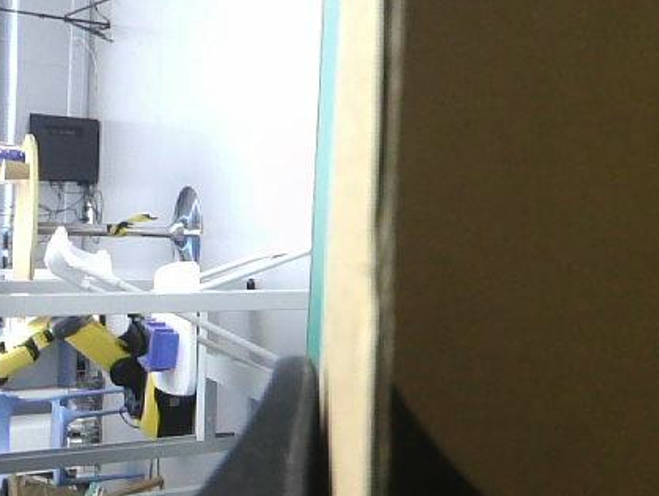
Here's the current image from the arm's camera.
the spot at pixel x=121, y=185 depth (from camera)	5.0m
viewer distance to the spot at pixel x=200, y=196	4.0m
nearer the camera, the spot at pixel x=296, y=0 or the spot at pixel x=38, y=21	the spot at pixel x=296, y=0
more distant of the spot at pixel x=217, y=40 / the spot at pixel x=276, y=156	the spot at pixel x=217, y=40
